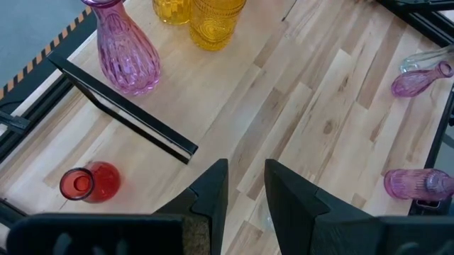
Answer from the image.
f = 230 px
If this photo were rotated a full 360 degrees, would the yellow vase @ x=215, y=13 end up to the right or left of the ribbed pink vase @ x=126, y=50?
right
Which side of the yellow vase @ x=215, y=13 would I tap, left or right as seen in the image, to move it farther from the ribbed pink vase @ x=126, y=50?
left
Could a small rightward step, from the camera's view, help line the gripper up with the red vase @ x=90, y=181?
no
